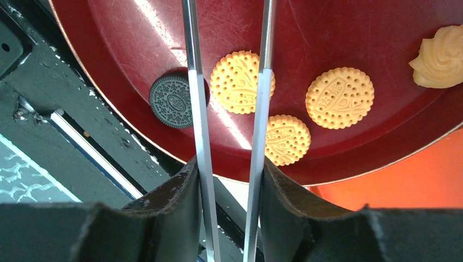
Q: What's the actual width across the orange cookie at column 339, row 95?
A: ~4.8 centimeters
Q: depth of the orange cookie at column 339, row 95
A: ~17.1 centimeters
